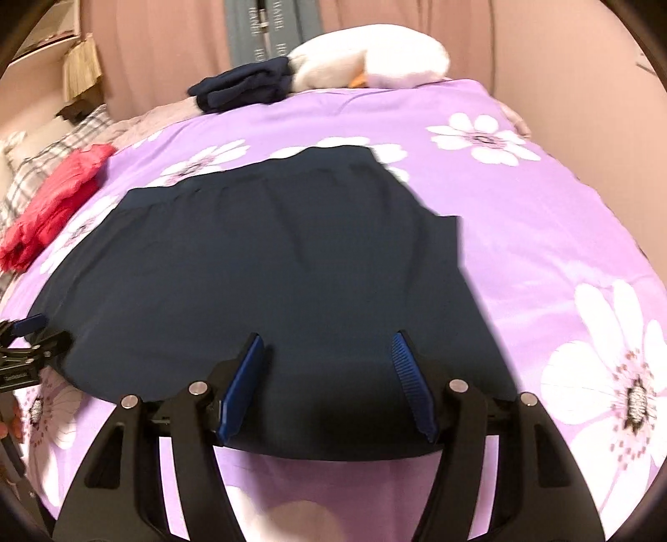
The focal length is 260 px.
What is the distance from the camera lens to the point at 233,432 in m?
0.063

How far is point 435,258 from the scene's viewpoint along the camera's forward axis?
15.5cm

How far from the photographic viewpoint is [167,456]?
10.4cm

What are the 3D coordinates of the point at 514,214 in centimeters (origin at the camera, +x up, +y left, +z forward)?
(6.3, -20.3, 22.6)

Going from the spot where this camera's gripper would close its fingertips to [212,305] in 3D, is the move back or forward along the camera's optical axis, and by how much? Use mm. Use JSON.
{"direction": "forward", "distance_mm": 34}

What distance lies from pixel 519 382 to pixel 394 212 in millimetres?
156

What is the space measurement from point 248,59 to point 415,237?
53.16 inches

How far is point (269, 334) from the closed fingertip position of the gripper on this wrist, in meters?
0.038

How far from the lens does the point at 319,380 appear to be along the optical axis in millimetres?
117

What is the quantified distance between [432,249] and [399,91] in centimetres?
55.6

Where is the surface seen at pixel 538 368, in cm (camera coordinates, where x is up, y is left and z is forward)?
(-6.3, -13.6, 11.8)

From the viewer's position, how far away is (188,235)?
0.225 metres

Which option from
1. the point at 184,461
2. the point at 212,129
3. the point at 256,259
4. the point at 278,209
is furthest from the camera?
the point at 212,129

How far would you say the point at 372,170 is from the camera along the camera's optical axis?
24.6 cm

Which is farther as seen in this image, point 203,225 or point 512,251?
point 203,225

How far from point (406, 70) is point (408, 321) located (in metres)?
0.649

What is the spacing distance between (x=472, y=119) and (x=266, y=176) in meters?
0.501

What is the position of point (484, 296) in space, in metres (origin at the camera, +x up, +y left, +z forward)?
(-0.018, -0.112, 0.163)

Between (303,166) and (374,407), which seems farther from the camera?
(303,166)

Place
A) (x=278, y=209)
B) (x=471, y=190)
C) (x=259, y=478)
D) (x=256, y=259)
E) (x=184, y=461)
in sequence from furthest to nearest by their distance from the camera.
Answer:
1. (x=471, y=190)
2. (x=278, y=209)
3. (x=256, y=259)
4. (x=259, y=478)
5. (x=184, y=461)

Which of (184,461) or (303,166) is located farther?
(303,166)

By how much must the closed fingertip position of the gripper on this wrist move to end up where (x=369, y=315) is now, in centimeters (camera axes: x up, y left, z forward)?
(1.3, -2.0, 0.9)

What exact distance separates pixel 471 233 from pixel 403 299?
128mm

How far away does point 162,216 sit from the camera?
260 millimetres

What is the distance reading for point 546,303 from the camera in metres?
0.149

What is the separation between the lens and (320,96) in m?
0.521

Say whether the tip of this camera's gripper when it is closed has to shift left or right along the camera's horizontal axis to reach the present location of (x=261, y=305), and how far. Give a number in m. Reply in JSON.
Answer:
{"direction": "left", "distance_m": 0.045}
